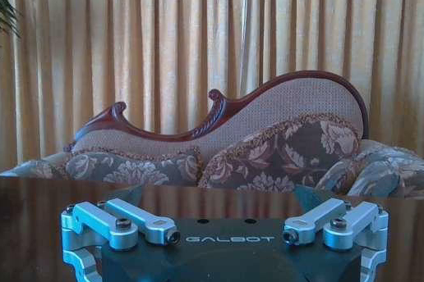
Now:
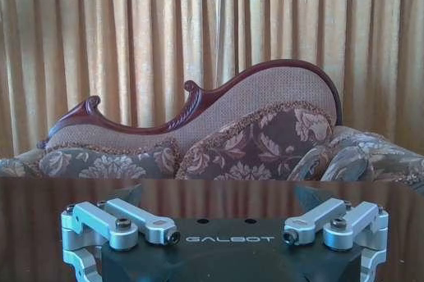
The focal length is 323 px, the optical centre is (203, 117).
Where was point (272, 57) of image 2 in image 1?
[297, 68]
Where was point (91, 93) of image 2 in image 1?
[117, 99]
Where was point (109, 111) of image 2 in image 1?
[134, 117]
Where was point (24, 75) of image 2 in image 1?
[53, 79]
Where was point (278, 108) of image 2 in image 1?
[304, 120]
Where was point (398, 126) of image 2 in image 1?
out of view
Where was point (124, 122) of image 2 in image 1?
[148, 128]
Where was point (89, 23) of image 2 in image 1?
[117, 31]
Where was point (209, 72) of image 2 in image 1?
[233, 81]
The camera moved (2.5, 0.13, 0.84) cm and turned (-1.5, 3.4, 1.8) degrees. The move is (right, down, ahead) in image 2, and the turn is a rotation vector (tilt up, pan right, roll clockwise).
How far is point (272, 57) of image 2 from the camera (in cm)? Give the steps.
In image 1: (297, 68)
Lens distortion: small
Without the rotation = (297, 68) rotated by (1.5, -3.4, -1.8) degrees = (275, 58)
Parallax in x = 275 - 272 = 3 px, too small to triangulate
Depth by eye: about 229.8 cm
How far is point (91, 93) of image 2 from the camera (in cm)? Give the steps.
In image 1: (117, 99)
Lens distortion: small
Without the rotation = (117, 99) rotated by (1.5, -3.4, -1.8) degrees = (95, 93)
Parallax in x = 95 - 91 = 4 px, too small to triangulate
Depth by eye: about 239.8 cm
